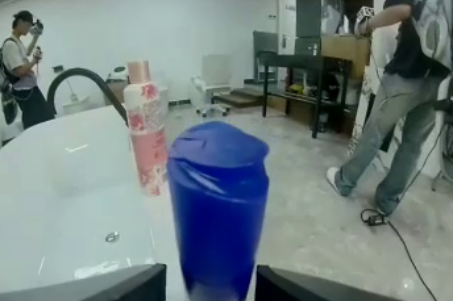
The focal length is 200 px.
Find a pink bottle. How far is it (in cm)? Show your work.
Pixel: (145, 141)
Edge pixels: (129, 130), (163, 125)
Size in the image = √((163 - 129)² + (130 - 125)²) = 34 px
Physical size ≈ 5.3 cm
Depth = focal length · physical size / size in the image = 200 · 5.3 / 34 = 31.2 cm
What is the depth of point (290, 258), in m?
0.849
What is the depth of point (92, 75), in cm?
51.8
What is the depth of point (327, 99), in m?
2.165
